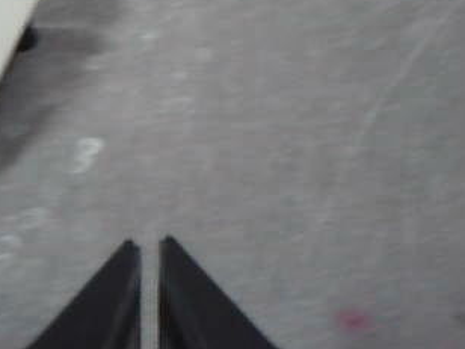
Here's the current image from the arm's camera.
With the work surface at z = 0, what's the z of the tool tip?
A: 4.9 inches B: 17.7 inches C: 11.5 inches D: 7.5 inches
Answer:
A: 4.9 inches
